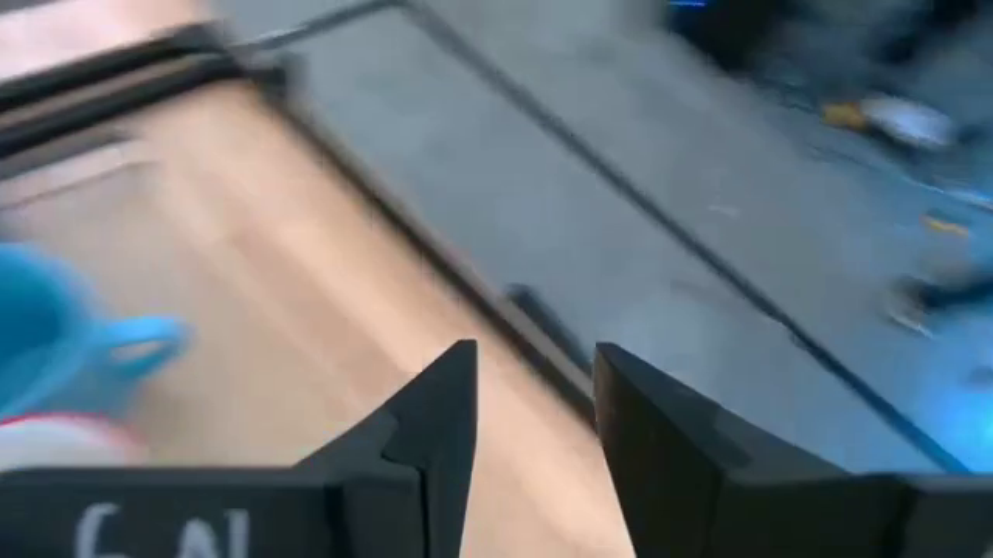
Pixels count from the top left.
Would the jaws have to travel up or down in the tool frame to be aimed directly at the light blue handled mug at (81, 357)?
down

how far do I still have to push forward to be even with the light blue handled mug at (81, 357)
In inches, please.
3.8 in

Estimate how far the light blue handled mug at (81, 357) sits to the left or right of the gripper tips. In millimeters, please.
left by 191 mm

